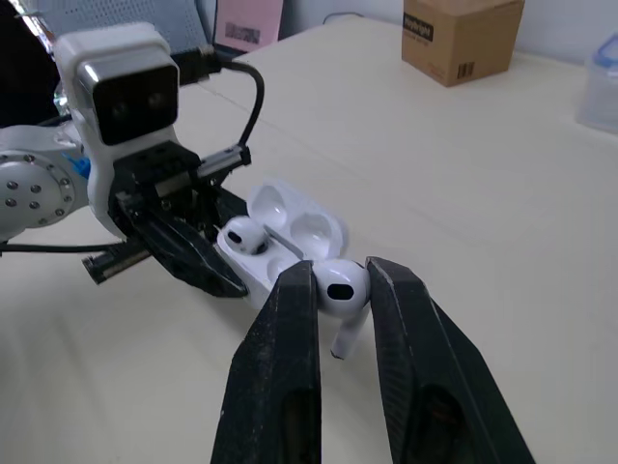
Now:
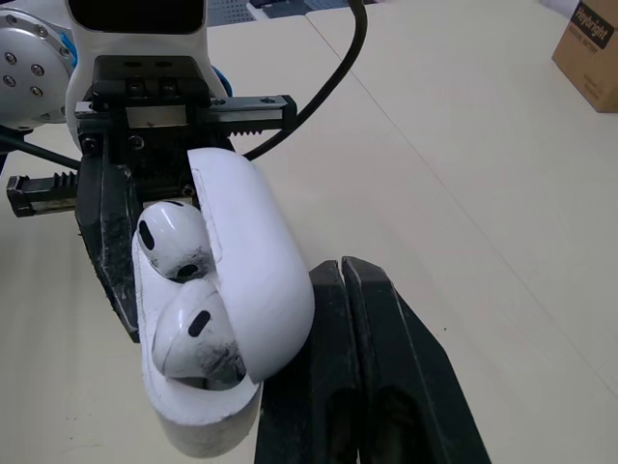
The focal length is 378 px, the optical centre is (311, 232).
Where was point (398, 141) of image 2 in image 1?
[308, 153]
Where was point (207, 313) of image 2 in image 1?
moved
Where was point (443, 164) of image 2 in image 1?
[349, 159]
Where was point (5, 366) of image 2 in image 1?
[40, 443]
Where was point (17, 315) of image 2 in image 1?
[33, 399]
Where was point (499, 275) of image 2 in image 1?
[419, 223]
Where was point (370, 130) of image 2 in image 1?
[282, 152]
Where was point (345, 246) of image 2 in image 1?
hidden
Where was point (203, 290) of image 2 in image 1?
moved
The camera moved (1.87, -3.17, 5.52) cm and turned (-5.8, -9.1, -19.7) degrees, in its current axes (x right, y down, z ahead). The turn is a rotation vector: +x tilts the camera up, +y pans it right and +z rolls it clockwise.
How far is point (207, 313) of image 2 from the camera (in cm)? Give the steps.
Match in image 1: it moved, so can't triangulate
Estimated depth: about 6.1 cm
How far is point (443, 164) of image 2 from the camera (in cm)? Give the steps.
Match in image 1: (349, 159)
Lens distortion: small
Without the rotation = (349, 159) rotated by (5.8, 9.1, 19.7) degrees = (443, 145)
Disparity in y = 145 - 164 = -19 px
Pixels from centre = 145 - 232 = -87 px
Depth = (focal length * move down - pixels from centre * move ahead) / disparity = (378 * (-3.17) - (-87) * 5.52) / (-19) = (-1198.26 - (-480.24)) / (-19) = -718.02 / (-19) = 37.8 cm
